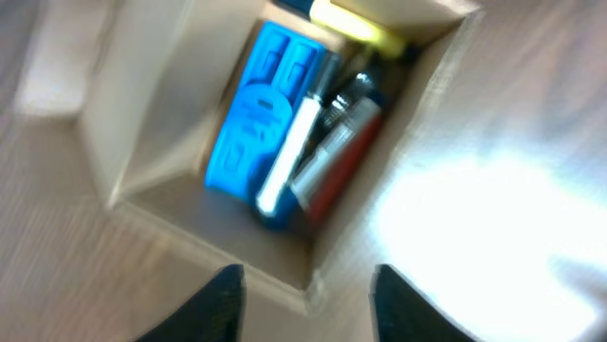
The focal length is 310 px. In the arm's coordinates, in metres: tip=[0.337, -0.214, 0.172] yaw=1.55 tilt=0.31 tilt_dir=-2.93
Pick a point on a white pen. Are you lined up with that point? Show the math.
White pen: at (289, 153)
Where the gripper would land: (318, 184)
Gap right in the image ≈ -0.024 m
Gap up in the image ≈ 0.025 m
Image right, in the arm's axes = (cos(yaw), sin(yaw)) = (cos(1.55), sin(1.55)) = (0.021, 1.000)
Image up, in the arm's axes = (-sin(yaw), cos(yaw)) = (-1.000, 0.021)
Move = gap right * image right + gap up * image up = -0.024 * (0.021, 1.000) + 0.025 * (-1.000, 0.021) = (-0.026, -0.023) m
Goal = tip + move = (0.337, -0.214) + (-0.026, -0.023) = (0.311, -0.237) m
Length of the move = sqrt((-0.026)^2 + (-0.023)^2) = 0.035 m
Lined up (within 0.02 m)? 0.035 >= 0.02, so no
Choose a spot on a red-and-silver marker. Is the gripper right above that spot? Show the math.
Red-and-silver marker: at (337, 165)
Where the gripper would land: (318, 184)
Gap right in the image ≈ 0.014 m
Gap up in the image ≈ 0.015 m
Image right, in the arm's axes = (cos(yaw), sin(yaw)) = (cos(1.55), sin(1.55)) = (0.021, 1.000)
Image up, in the arm's axes = (-sin(yaw), cos(yaw)) = (-1.000, 0.021)
Move = gap right * image right + gap up * image up = 0.014 * (0.021, 1.000) + 0.015 * (-1.000, 0.021) = (-0.015, 0.014) m
Goal = tip + move = (0.337, -0.214) + (-0.015, 0.014) = (0.322, -0.200) m
Length of the move = sqrt((-0.015)^2 + 0.014^2) = 0.021 m
Lined up (within 0.02 m)? 0.021 >= 0.02, so no
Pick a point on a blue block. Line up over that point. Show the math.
Blue block: at (248, 124)
Where the gripper would land: (318, 184)
Gap right in the image ≈ -0.057 m
Gap up in the image ≈ 0.047 m
Image right, in the arm's axes = (cos(yaw), sin(yaw)) = (cos(1.55), sin(1.55)) = (0.021, 1.000)
Image up, in the arm's axes = (-sin(yaw), cos(yaw)) = (-1.000, 0.021)
Move = gap right * image right + gap up * image up = -0.057 * (0.021, 1.000) + 0.047 * (-1.000, 0.021) = (-0.048, -0.056) m
Goal = tip + move = (0.337, -0.214) + (-0.048, -0.056) = (0.289, -0.270) m
Length of the move = sqrt((-0.048)^2 + (-0.056)^2) = 0.074 m
Lined up to begin with (within 0.02 m)? 0.074 >= 0.02, so no
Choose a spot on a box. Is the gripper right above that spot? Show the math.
Box: at (143, 165)
Where the gripper would land: (318, 184)
Gap right in the image ≈ -0.120 m
Gap up in the image ≈ 0.018 m
Image right, in the arm's axes = (cos(yaw), sin(yaw)) = (cos(1.55), sin(1.55)) = (0.021, 1.000)
Image up, in the arm's axes = (-sin(yaw), cos(yaw)) = (-1.000, 0.021)
Move = gap right * image right + gap up * image up = -0.120 * (0.021, 1.000) + 0.018 * (-1.000, 0.021) = (-0.021, -0.120) m
Goal = tip + move = (0.337, -0.214) + (-0.021, -0.120) = (0.316, -0.334) m
Length of the move = sqrt((-0.021)^2 + (-0.120)^2) = 0.122 m
Lined up (within 0.02 m)? 0.122 >= 0.02, so no
